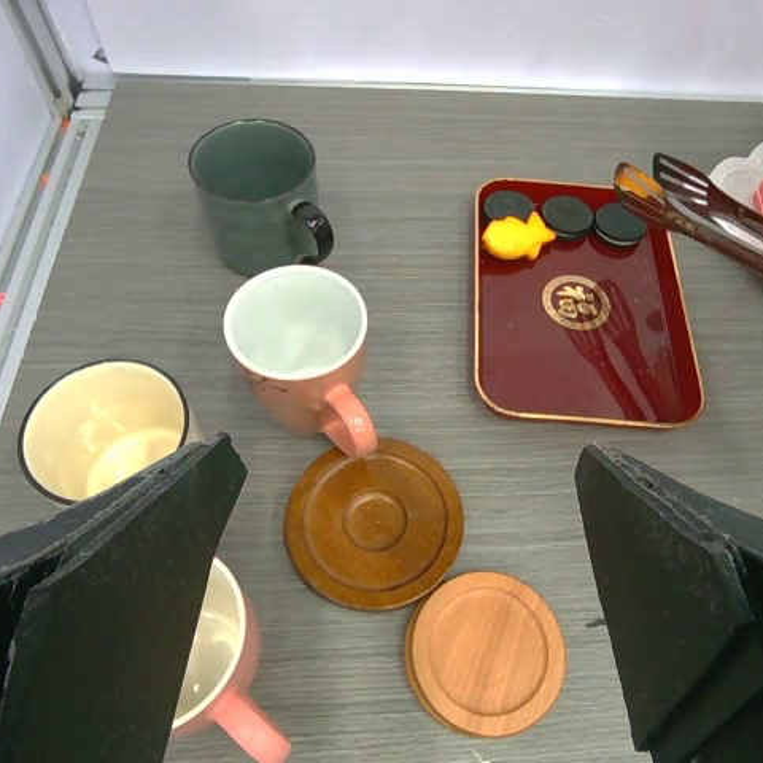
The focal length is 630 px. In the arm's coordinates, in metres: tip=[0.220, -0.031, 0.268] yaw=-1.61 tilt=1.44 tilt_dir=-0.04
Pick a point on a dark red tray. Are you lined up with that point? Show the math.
Dark red tray: pixel (625, 372)
Spot straight below the gripper: (385, 647)
Error right in the picture ~ 0.176 m
Error up in the picture ~ 0.195 m
Picture right, in the arm's axes = (cos(yaw), sin(yaw)) = (cos(-1.61), sin(-1.61)) = (-0.039, -0.999)
Picture up, in the arm's axes = (-sin(yaw), cos(yaw)) = (0.999, -0.039)
Move = error right * picture right + error up * picture up = 0.176 * (-0.039, -0.999) + 0.195 * (0.999, -0.039) = (0.188, -0.183) m
New position = tip + move = (0.220, -0.031) + (0.188, -0.183) = (0.408, -0.214) m
Length of the move = sqrt(0.188**2 + (-0.183)**2) = 0.262 m
Lined up (within 0.02 m)? 0.262 >= 0.02, so no
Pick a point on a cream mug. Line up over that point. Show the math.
Cream mug: pixel (108, 417)
Spot straight below the gripper: (385, 647)
Error right in the picture ~ -0.171 m
Error up in the picture ~ 0.120 m
Picture right, in the arm's axes = (cos(yaw), sin(yaw)) = (cos(-1.61), sin(-1.61)) = (-0.039, -0.999)
Picture up, in the arm's axes = (-sin(yaw), cos(yaw)) = (0.999, -0.039)
Move = error right * picture right + error up * picture up = -0.171 * (-0.039, -0.999) + 0.120 * (0.999, -0.039) = (0.127, 0.166) m
New position = tip + move = (0.220, -0.031) + (0.127, 0.166) = (0.347, 0.135) m
Length of the move = sqrt(0.127**2 + 0.166**2) = 0.209 m
Lined up already (within 0.02 m)? 0.209 >= 0.02, so no
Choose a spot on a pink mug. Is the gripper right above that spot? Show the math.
Pink mug: pixel (296, 321)
Spot straight below the gripper: (385, 647)
Error right in the picture ~ -0.063 m
Error up in the picture ~ 0.188 m
Picture right, in the arm's axes = (cos(yaw), sin(yaw)) = (cos(-1.61), sin(-1.61)) = (-0.039, -0.999)
Picture up, in the arm's axes = (-sin(yaw), cos(yaw)) = (0.999, -0.039)
Move = error right * picture right + error up * picture up = -0.063 * (-0.039, -0.999) + 0.188 * (0.999, -0.039) = (0.190, 0.056) m
New position = tip + move = (0.220, -0.031) + (0.190, 0.056) = (0.410, 0.025) m
Length of the move = sqrt(0.190**2 + 0.056**2) = 0.198 m
Lined up (within 0.02 m)? 0.198 >= 0.02, so no
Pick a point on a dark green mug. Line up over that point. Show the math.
Dark green mug: pixel (250, 166)
Spot straight below the gripper: (385, 647)
Error right in the picture ~ -0.115 m
Error up in the picture ~ 0.341 m
Picture right, in the arm's axes = (cos(yaw), sin(yaw)) = (cos(-1.61), sin(-1.61)) = (-0.039, -0.999)
Picture up, in the arm's axes = (-sin(yaw), cos(yaw)) = (0.999, -0.039)
Move = error right * picture right + error up * picture up = -0.115 * (-0.039, -0.999) + 0.341 * (0.999, -0.039) = (0.345, 0.102) m
New position = tip + move = (0.220, -0.031) + (0.345, 0.102) = (0.565, 0.071) m
Length of the move = sqrt(0.345**2 + 0.102**2) = 0.360 m
Lined up already (within 0.02 m)? 0.360 >= 0.02, so no
